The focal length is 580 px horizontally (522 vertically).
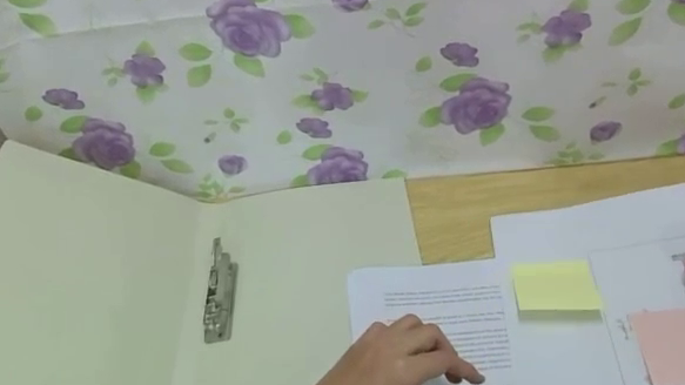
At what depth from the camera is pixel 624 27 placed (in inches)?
22.67

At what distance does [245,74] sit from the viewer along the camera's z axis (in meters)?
0.626

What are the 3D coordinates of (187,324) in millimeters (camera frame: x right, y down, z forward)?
(-162, 151, 630)

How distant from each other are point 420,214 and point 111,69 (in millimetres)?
399

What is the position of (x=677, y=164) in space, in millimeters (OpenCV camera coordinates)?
(411, -39, 716)

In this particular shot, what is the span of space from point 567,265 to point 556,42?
25.9 cm

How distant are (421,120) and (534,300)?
246 mm

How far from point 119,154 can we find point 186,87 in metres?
0.153

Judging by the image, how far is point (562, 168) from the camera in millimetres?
729

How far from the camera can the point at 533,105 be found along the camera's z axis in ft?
2.138

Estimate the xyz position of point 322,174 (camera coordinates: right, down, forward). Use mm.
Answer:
(-26, -26, 738)

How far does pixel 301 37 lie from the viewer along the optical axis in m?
0.587

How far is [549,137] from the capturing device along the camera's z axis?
0.686 metres

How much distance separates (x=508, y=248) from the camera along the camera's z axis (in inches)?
25.49

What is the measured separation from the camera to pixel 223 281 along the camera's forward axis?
0.657m

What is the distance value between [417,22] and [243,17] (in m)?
0.180

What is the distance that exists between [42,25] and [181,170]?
24.8cm

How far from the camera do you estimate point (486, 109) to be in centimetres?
66.4
